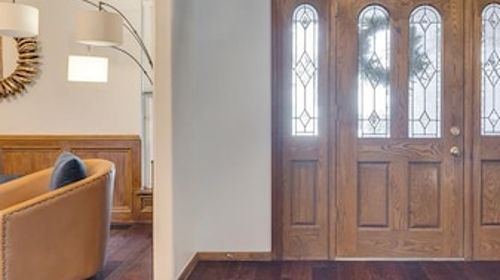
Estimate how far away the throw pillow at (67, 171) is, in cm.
285.0
